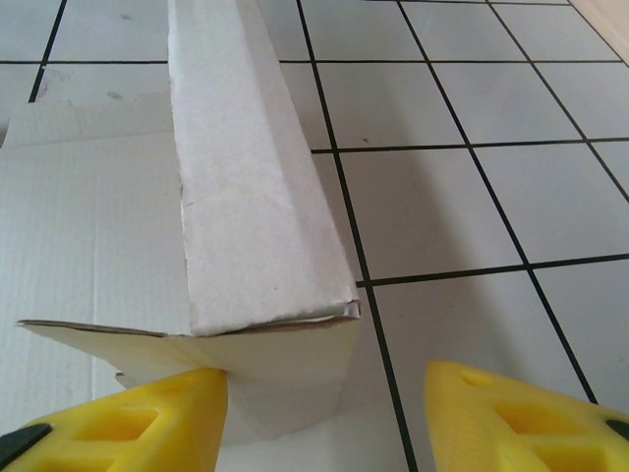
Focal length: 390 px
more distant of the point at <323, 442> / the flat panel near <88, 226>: the flat panel near <88, 226>
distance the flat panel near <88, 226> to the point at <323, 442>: 16.8 centimeters
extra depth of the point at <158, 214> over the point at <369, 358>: 3.1 centimeters
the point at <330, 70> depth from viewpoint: 31.2 centimeters
